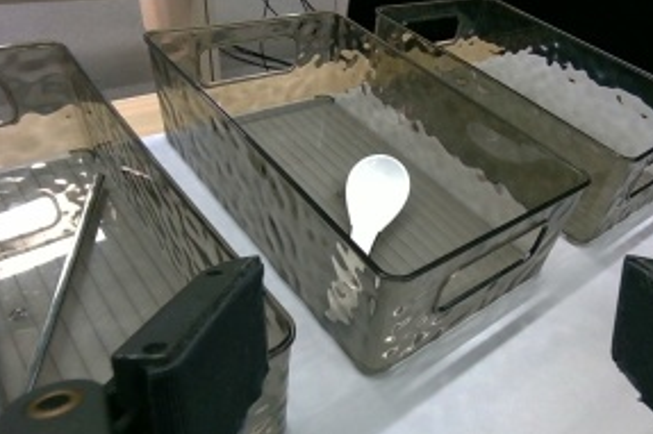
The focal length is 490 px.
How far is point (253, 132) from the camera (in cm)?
38.8
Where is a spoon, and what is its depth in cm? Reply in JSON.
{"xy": [376, 182], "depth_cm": 33.6}
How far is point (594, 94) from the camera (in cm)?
45.7
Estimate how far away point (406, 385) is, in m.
0.251
